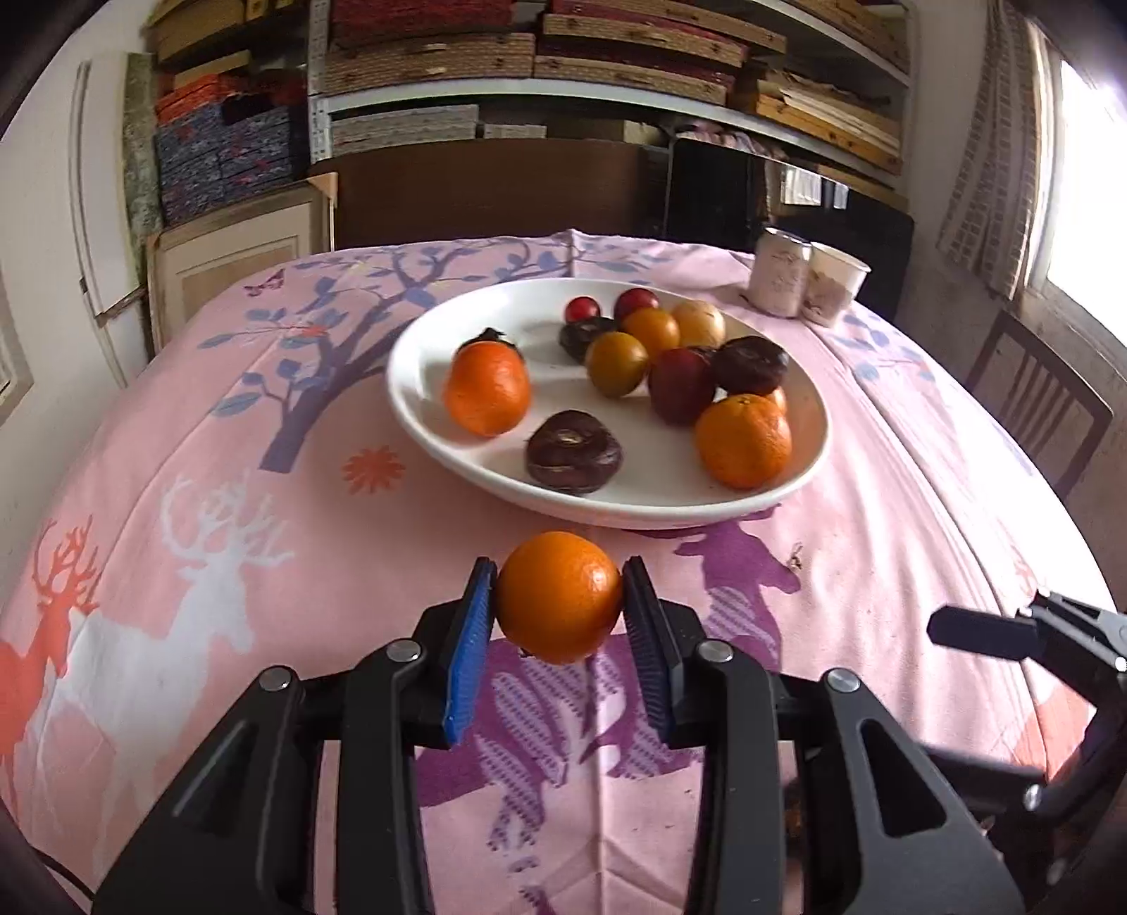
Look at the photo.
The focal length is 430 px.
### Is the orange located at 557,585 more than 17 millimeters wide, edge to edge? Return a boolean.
True

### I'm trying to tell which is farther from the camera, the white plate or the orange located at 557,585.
The white plate

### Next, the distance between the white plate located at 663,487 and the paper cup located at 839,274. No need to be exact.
Roughly 365 millimeters

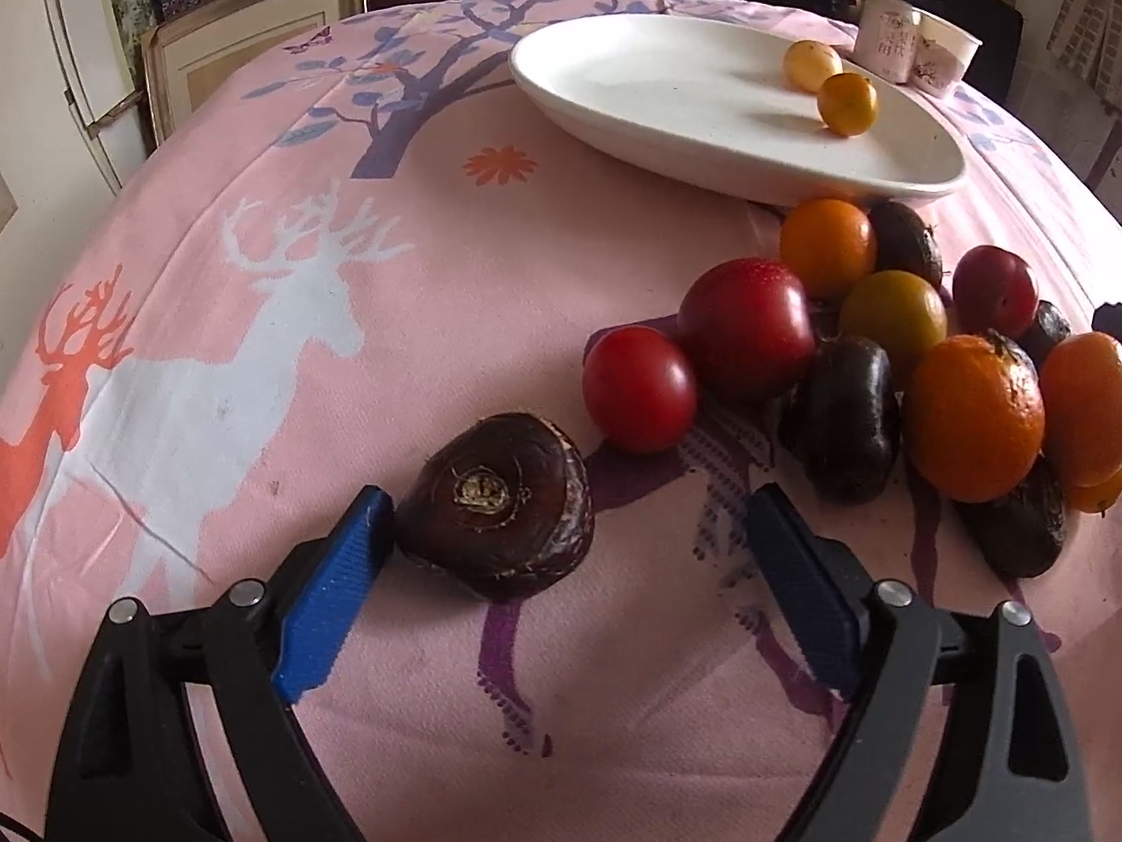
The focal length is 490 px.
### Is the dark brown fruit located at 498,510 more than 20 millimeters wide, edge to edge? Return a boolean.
True

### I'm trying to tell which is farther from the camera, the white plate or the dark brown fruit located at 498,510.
The white plate

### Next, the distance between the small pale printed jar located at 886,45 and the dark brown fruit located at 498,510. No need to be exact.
Roughly 516 millimeters

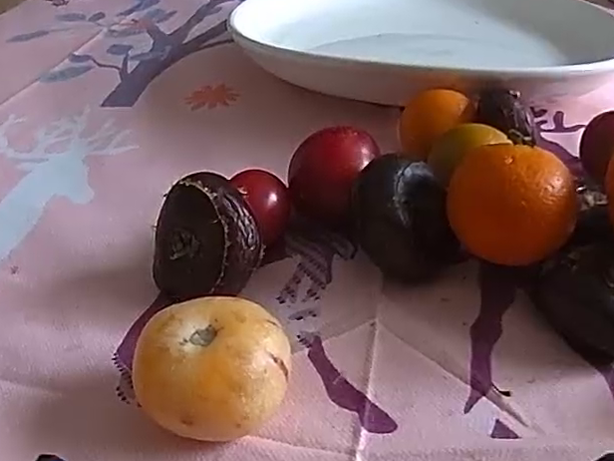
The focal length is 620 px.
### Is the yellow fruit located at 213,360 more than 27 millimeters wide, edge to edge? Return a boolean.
True

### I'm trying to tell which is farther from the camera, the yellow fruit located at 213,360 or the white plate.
The white plate

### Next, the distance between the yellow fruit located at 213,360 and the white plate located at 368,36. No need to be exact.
Roughly 313 millimeters

